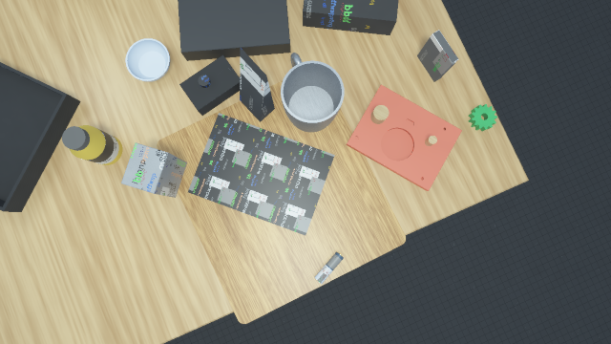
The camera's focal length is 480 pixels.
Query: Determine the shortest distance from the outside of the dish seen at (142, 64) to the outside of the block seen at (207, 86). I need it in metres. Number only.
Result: 0.032
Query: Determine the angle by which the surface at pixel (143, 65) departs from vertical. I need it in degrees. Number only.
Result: 88
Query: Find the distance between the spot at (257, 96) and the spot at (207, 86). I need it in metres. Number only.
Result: 0.093
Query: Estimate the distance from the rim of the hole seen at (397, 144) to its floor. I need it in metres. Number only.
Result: 0.007
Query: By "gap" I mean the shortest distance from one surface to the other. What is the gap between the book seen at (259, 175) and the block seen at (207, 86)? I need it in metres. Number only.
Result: 0.014
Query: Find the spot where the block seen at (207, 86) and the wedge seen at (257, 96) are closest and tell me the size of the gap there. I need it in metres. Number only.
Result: 0.010
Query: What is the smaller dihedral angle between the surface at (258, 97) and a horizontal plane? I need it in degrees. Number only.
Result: 80
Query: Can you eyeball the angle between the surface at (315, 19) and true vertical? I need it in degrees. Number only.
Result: 0
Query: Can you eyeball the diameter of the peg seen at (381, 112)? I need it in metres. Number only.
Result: 0.022
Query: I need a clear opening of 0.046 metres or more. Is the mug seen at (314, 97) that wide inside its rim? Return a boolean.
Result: true
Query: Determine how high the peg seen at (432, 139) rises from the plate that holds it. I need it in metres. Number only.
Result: 0.022
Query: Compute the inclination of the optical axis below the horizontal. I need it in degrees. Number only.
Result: 84
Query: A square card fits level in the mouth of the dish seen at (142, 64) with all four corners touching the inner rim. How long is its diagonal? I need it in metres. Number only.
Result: 0.061
